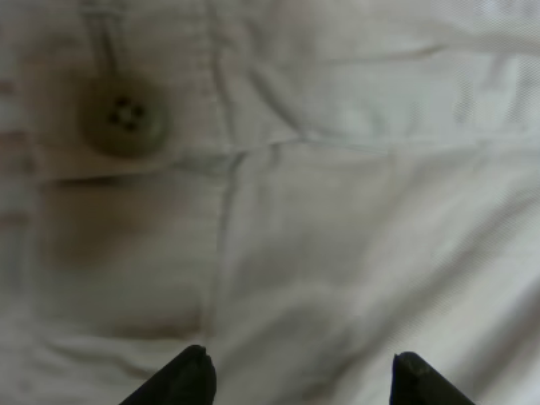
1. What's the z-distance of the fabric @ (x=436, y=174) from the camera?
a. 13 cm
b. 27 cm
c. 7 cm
a
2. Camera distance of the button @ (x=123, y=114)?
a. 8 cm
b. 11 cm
b
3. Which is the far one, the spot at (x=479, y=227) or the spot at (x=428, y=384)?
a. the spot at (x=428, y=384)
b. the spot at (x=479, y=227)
b
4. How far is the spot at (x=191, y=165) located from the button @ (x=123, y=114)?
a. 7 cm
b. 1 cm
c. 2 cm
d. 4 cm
c
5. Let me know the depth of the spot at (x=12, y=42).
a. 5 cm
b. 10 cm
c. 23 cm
b
